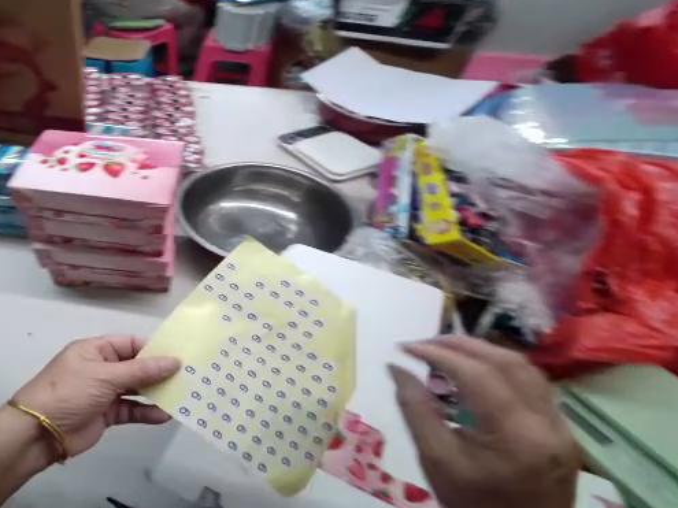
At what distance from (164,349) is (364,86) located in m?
0.980

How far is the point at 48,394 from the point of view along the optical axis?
0.739 feet

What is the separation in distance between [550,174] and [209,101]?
71.8cm

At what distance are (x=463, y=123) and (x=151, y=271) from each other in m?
0.526

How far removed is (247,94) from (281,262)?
0.920 meters

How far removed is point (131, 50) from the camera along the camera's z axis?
4.579 feet

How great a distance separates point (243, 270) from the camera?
34.6cm

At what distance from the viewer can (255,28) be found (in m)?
1.728

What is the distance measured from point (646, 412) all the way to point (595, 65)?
3.313ft

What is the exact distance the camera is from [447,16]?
52.39 inches

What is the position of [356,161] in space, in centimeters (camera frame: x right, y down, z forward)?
(3.8, -26.0, 102.6)

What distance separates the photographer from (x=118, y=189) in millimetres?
429

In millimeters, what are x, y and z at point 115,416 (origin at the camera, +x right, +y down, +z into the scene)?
(-140, 149, 281)

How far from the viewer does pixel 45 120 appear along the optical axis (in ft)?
1.697

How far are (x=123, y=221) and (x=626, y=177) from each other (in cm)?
58.4

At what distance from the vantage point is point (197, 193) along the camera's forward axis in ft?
2.234

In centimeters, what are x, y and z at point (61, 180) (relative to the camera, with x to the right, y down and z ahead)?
(-28.7, -10.1, 40.9)

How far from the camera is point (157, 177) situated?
46.0 centimetres
